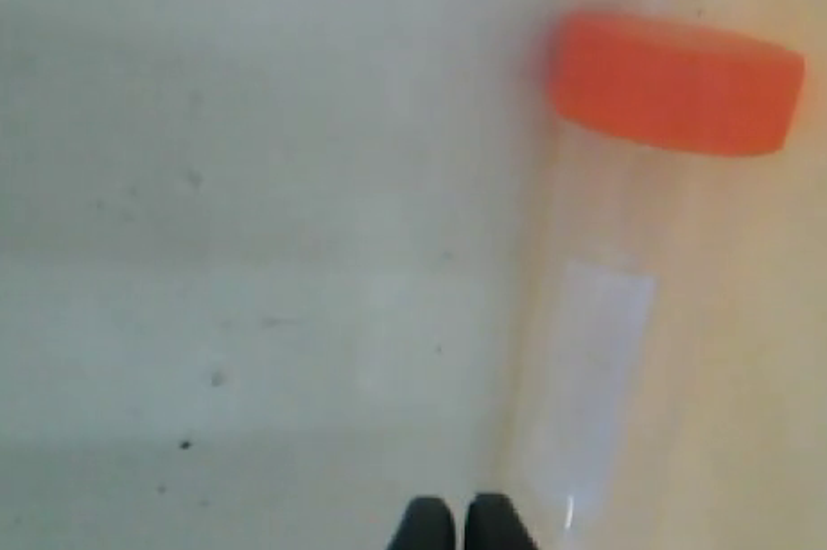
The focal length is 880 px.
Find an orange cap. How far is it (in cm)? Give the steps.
Pixel: (659, 83)
Edges: (553, 63), (795, 107)
Span in the image = √((795 − 553)² + (107 − 63)²) = 246 px
Real span ≈ 3.5 cm
Distance from the camera = focal length × real span / span in the image = 880 × 3.5 / 246 = 12.5 cm
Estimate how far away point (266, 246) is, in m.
0.132
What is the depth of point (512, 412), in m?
0.158
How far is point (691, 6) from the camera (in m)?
0.134
